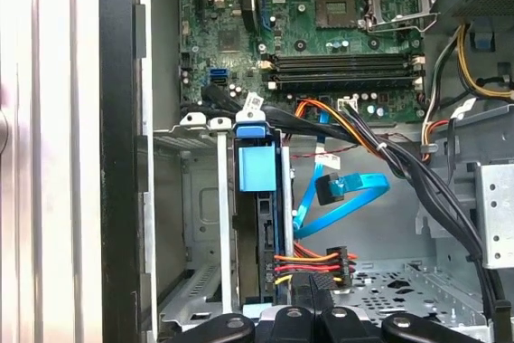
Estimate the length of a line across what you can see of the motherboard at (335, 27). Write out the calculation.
Physical span: about 23.3 cm
Edge pixels: (181, 27), (419, 27)
Apparent span = 419 - 181 = 238 px
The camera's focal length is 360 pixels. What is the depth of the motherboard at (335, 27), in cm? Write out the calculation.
Depth = focal length * physical span / apparent span = 360 * 23.3 / 238 = 35.2 cm
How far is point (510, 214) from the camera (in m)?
0.210
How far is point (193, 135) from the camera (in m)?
0.246
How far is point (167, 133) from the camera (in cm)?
21.9
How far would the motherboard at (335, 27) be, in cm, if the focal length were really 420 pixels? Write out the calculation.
Depth = focal length * physical span / apparent span = 420 * 23.3 / 238 = 41.1 cm
